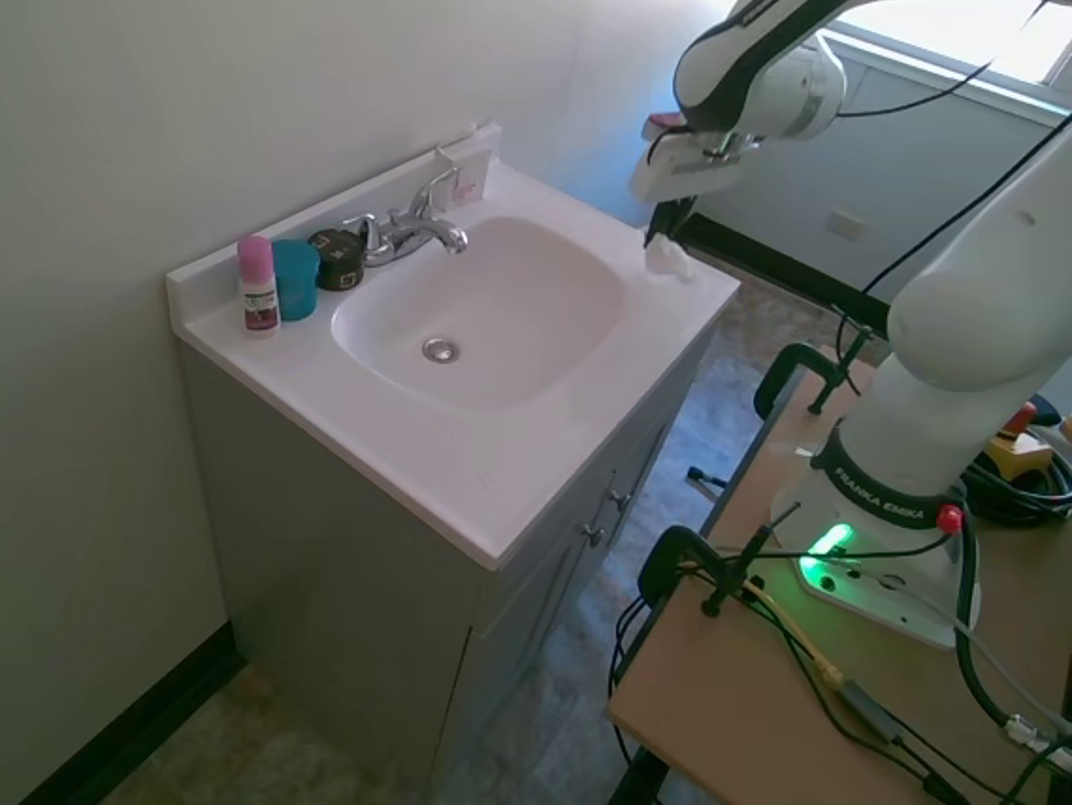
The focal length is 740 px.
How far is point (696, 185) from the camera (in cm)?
93.5
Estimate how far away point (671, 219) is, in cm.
97.2
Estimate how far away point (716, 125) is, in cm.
74.1
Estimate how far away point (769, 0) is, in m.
0.666
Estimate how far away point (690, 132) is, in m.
0.872
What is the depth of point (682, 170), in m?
0.899
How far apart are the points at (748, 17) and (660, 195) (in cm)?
24.8
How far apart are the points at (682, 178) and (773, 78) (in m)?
0.196
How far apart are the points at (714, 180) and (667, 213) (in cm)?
7.3
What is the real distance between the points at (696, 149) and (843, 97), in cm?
17.0
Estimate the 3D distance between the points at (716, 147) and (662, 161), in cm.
7.2
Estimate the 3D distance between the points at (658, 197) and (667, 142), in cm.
6.9
